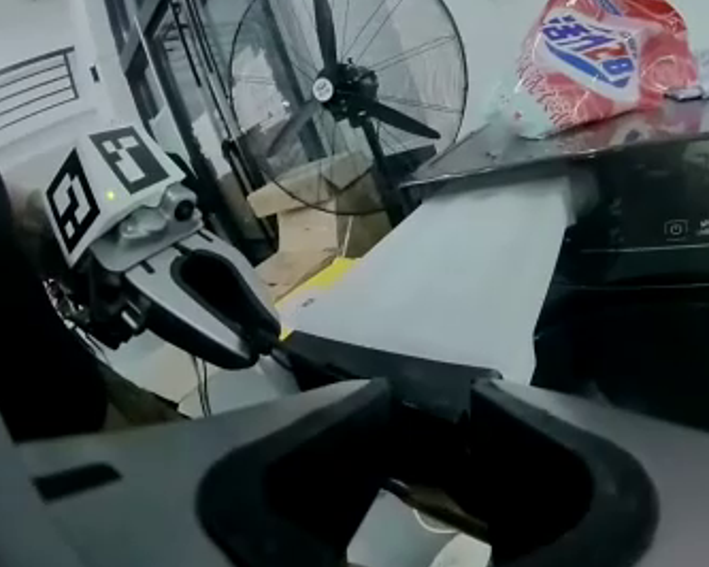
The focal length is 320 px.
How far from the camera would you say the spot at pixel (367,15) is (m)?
Around 0.738 meters

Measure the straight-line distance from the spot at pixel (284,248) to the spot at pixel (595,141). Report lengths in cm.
Around 158.4 centimeters

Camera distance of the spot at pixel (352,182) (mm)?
Around 1397 millimeters

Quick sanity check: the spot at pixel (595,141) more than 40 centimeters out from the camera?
No

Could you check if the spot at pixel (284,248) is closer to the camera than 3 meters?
Yes

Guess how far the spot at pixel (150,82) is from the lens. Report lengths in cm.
Around 282.5 centimeters

